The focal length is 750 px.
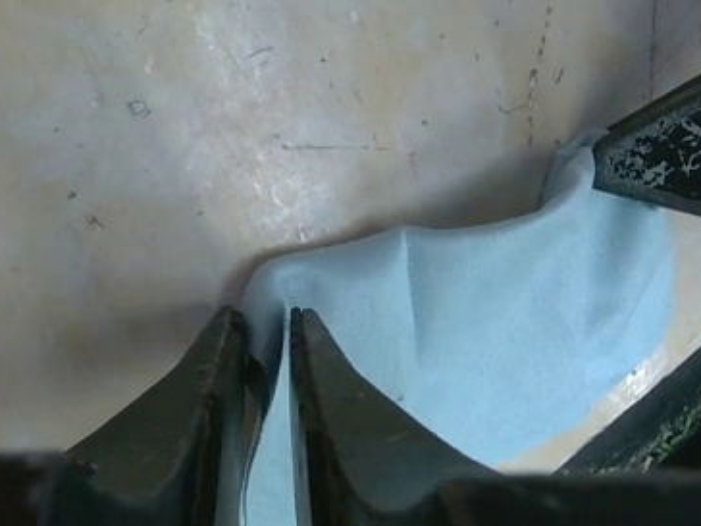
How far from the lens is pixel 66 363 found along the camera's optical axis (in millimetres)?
136

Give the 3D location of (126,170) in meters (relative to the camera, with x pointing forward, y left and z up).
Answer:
(0.136, 0.042, 0.017)

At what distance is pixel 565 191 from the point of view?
0.182 metres

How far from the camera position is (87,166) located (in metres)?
0.132

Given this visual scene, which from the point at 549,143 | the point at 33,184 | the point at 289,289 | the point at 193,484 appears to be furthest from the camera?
the point at 549,143

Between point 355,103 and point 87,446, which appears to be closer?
point 87,446

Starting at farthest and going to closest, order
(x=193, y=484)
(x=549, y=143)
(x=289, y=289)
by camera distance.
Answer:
(x=549, y=143), (x=289, y=289), (x=193, y=484)

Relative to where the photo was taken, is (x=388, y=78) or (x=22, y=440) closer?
(x=22, y=440)

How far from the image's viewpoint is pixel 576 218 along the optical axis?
0.602 ft

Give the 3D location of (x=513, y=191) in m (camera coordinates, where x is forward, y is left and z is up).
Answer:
(0.183, -0.038, 0.017)

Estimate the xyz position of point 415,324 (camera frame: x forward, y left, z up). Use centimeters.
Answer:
(17.1, -1.4, -1.4)

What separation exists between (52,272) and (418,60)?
89 millimetres

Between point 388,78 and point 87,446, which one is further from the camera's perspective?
point 388,78

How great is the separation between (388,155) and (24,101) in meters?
0.076

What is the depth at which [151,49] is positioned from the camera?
5.30 inches

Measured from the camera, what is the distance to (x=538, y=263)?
18.2cm

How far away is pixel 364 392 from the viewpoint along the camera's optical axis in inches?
4.04

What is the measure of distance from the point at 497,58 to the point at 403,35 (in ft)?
0.085

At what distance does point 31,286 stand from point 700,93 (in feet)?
0.469

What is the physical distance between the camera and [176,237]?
143mm

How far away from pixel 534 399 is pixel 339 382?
0.098 metres

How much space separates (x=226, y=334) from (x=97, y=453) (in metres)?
0.054

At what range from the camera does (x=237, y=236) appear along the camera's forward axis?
150mm
